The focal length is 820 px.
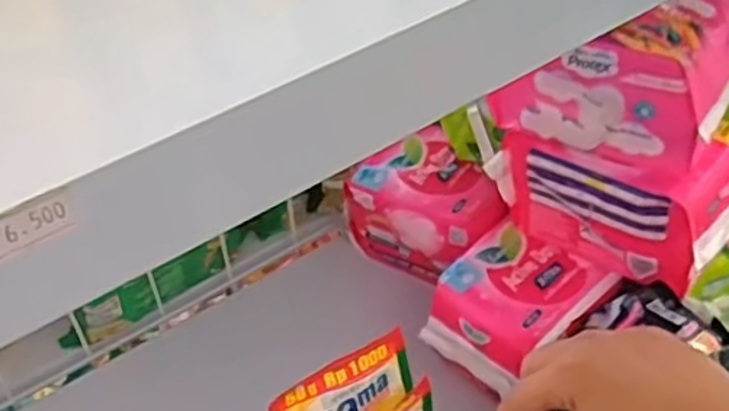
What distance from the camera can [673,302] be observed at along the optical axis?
525 mm

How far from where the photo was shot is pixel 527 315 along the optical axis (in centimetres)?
52.9

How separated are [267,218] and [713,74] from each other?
0.371m

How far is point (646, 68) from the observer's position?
1.503ft

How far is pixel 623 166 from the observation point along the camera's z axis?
49.7 cm

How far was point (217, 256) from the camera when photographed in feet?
2.163

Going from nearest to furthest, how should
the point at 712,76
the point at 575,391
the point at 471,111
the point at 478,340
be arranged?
the point at 575,391, the point at 712,76, the point at 478,340, the point at 471,111

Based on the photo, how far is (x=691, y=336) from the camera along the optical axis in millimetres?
502

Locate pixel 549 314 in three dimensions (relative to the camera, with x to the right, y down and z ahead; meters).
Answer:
(0.120, 0.071, 0.529)

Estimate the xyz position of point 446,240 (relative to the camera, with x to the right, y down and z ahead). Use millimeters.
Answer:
(61, 26, 608)

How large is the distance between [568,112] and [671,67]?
7.2cm

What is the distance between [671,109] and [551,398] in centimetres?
18.2

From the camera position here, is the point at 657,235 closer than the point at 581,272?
Yes

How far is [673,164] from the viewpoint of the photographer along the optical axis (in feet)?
1.580

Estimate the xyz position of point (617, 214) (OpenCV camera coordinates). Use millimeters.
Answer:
(158, 5, 508)

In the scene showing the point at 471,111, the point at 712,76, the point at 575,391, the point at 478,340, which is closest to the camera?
the point at 575,391

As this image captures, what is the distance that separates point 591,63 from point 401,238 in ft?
0.732

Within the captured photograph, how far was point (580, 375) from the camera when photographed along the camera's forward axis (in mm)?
393

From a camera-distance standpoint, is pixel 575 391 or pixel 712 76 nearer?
pixel 575 391

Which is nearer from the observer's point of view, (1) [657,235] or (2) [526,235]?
(1) [657,235]

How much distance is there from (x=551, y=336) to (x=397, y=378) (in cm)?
10.4

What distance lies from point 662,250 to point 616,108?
0.310 feet

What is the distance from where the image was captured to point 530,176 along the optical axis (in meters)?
0.541
